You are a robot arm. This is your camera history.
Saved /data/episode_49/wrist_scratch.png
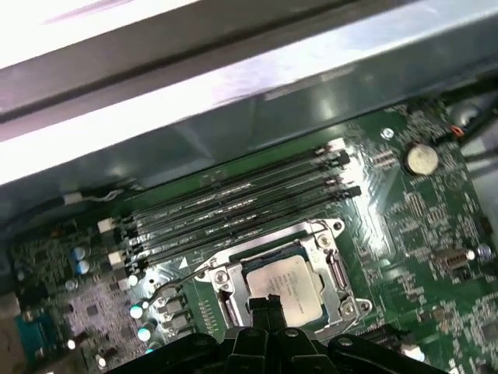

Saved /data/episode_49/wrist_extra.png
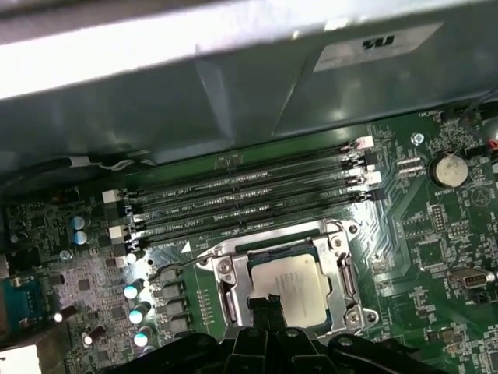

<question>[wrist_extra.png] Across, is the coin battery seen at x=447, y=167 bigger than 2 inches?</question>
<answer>No</answer>
